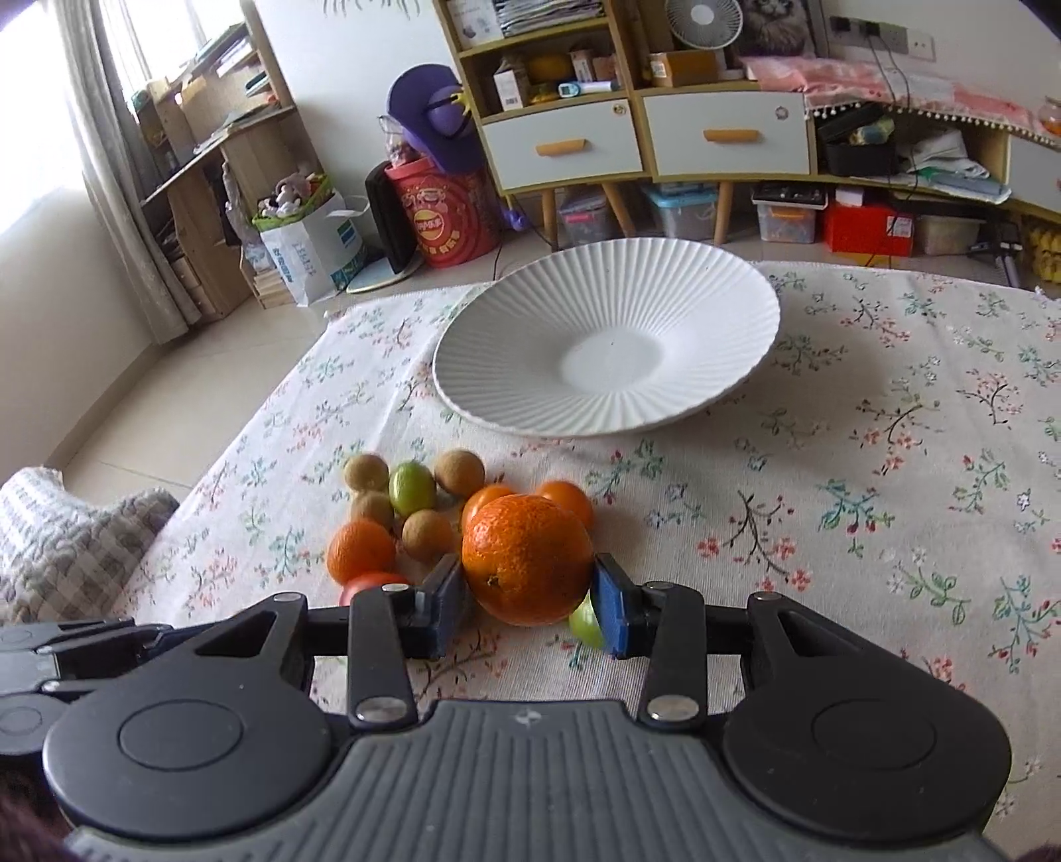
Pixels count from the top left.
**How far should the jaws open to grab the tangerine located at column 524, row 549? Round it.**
Around 3 cm across.

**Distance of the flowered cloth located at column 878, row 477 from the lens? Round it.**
About 20 cm from the camera.

